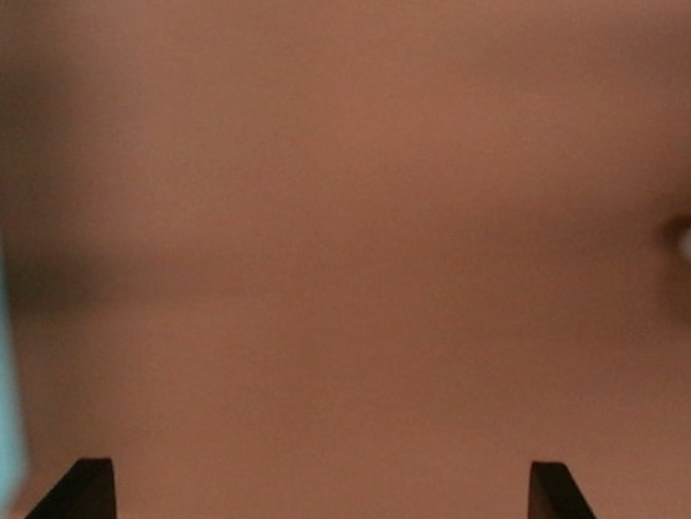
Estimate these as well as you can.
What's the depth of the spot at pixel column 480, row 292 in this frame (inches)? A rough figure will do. Approx. 15 inches.
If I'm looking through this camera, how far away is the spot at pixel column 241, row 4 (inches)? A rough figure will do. Approx. 13 inches.
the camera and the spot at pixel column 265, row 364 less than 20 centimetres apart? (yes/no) No.
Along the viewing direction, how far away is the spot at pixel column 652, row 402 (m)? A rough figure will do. Approx. 0.42 metres.
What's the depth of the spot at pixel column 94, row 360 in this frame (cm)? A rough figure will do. Approx. 40 centimetres.
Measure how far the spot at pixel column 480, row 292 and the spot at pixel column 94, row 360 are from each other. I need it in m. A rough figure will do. Approx. 0.22 metres.
